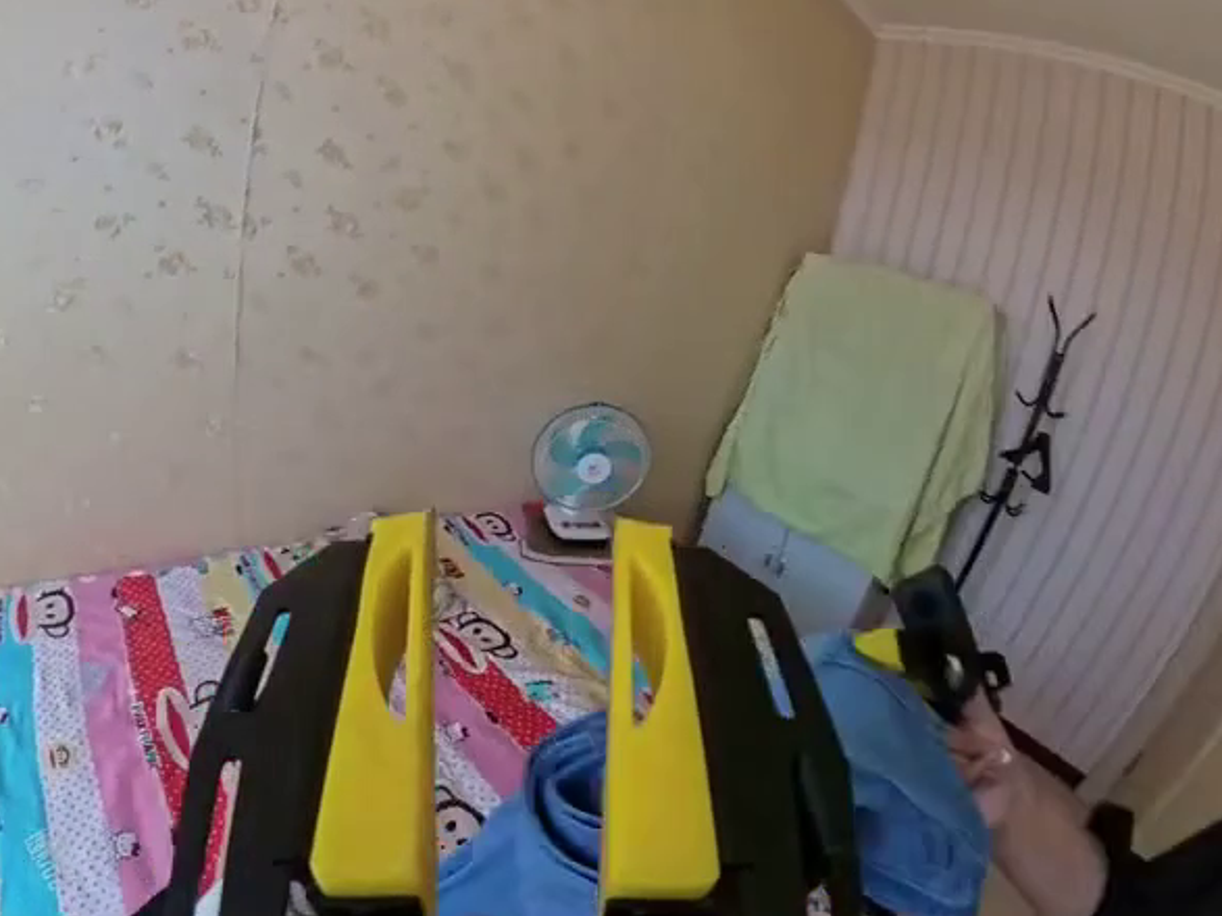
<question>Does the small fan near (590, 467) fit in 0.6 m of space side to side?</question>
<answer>yes</answer>
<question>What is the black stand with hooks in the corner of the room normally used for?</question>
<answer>It is normally used for hanging coats, hats and other garments.</answer>
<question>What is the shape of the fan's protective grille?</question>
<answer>The fan's protective grille is round.</answer>
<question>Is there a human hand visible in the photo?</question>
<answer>Yes, a human hand is visible on the right side of the photo.</answer>
